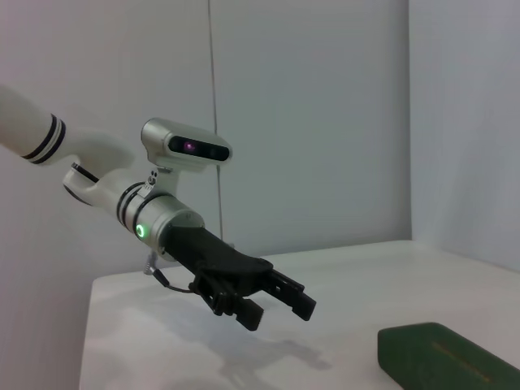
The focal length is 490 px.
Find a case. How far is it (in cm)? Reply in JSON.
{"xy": [447, 361], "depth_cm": 38.7}
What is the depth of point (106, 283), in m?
0.736
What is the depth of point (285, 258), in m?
0.868
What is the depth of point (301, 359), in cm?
48.2
